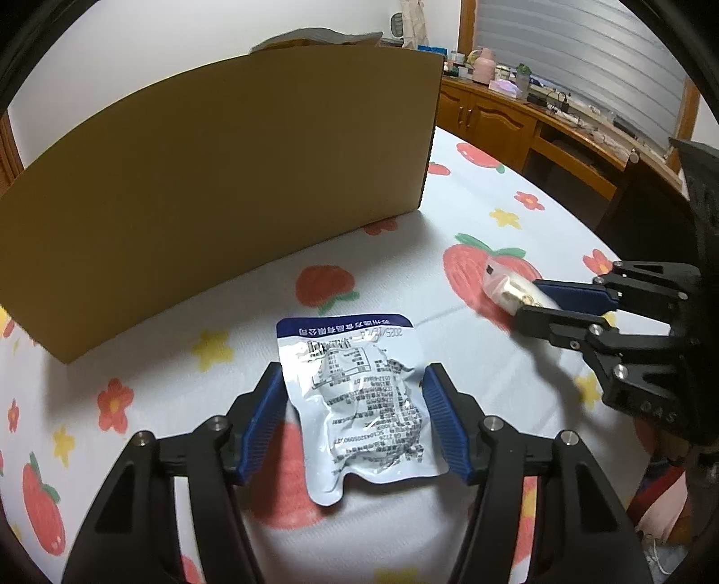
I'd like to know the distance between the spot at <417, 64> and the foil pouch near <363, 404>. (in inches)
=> ~6.9in
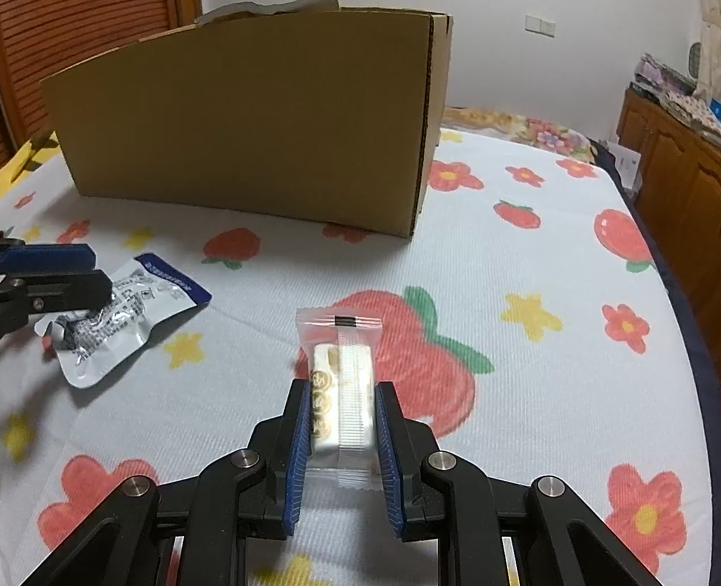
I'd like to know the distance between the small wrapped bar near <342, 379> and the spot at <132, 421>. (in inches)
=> ~3.6in
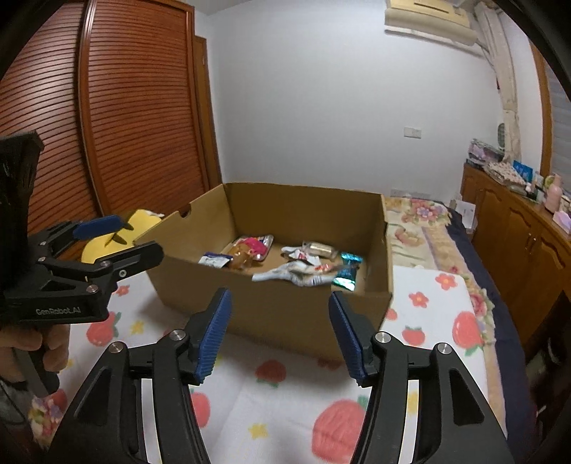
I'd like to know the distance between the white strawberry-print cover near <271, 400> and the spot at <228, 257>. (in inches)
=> ~9.1in
